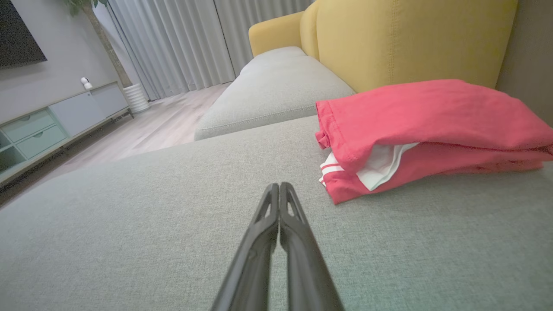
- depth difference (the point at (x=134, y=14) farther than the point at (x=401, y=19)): 268.9 centimeters
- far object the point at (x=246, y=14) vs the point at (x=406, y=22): the point at (x=246, y=14)
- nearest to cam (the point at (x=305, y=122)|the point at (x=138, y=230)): the point at (x=138, y=230)
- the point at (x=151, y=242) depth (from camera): 22.8 centimeters
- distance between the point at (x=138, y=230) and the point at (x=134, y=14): 433.6 centimeters
